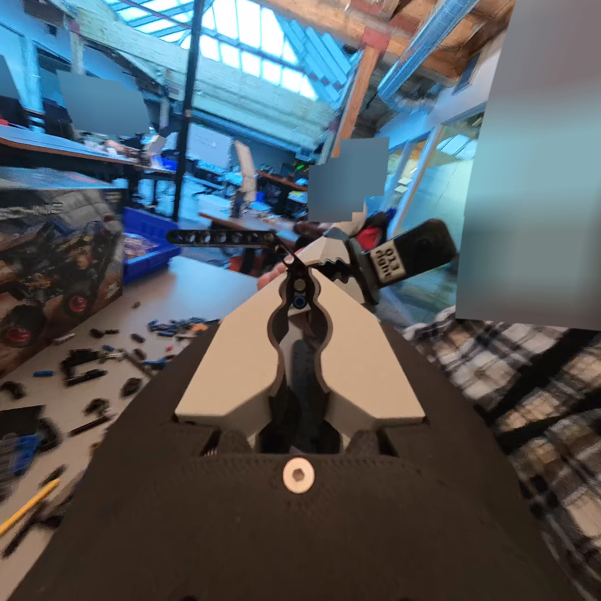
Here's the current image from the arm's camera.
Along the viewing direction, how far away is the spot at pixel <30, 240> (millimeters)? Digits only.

260

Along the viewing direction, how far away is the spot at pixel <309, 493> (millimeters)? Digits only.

47

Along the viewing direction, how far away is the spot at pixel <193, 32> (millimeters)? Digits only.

1193

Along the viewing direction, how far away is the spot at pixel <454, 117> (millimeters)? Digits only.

3243

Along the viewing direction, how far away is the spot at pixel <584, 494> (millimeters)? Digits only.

153

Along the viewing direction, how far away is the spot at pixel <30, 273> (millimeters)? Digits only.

269

